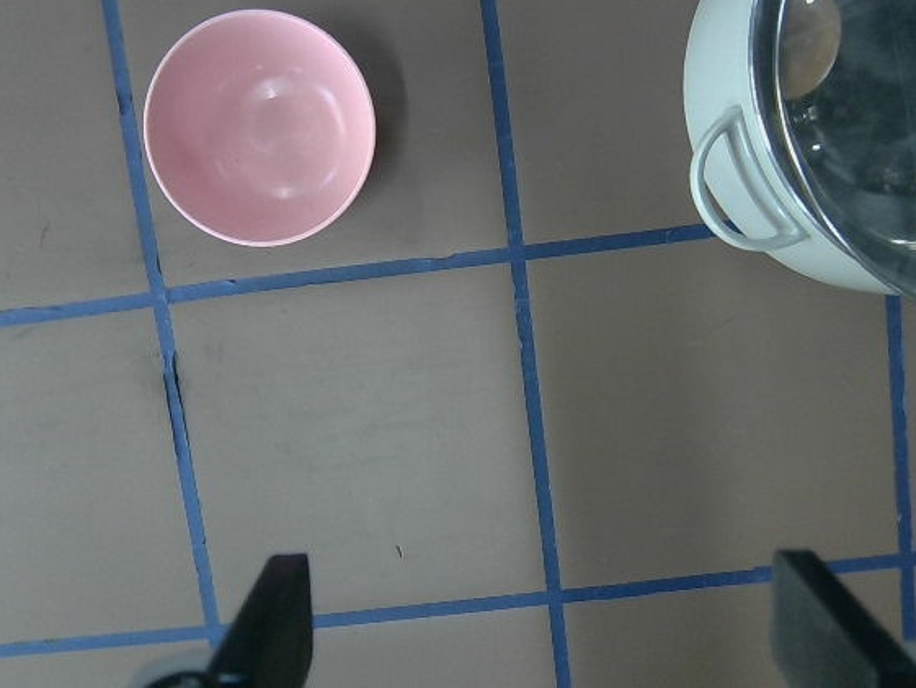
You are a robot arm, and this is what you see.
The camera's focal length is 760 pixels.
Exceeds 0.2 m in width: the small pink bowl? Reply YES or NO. NO
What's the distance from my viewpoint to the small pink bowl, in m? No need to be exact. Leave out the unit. 0.48
